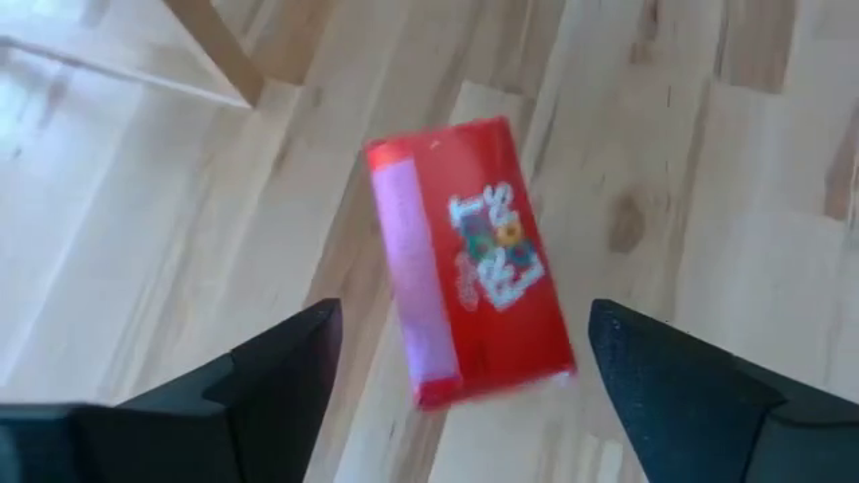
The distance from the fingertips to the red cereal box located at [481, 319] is 0.004 m.
